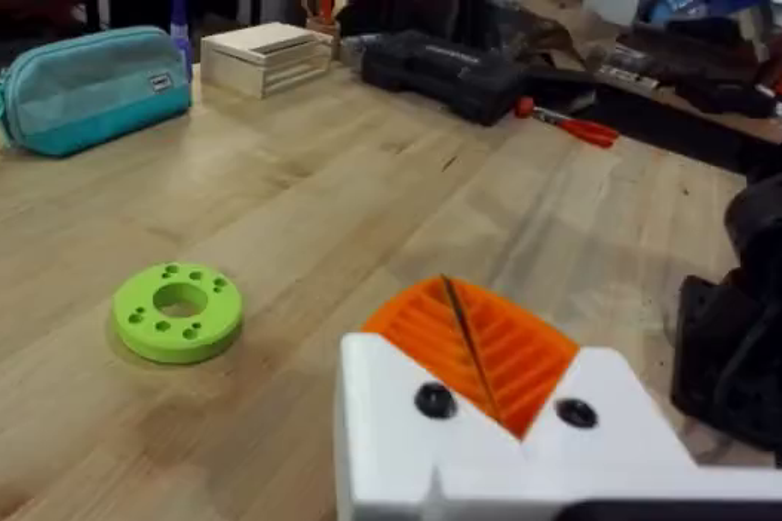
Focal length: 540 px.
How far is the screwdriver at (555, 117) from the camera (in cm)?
79.4
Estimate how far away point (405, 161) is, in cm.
67.1
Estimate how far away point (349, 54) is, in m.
0.921
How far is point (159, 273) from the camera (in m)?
0.402
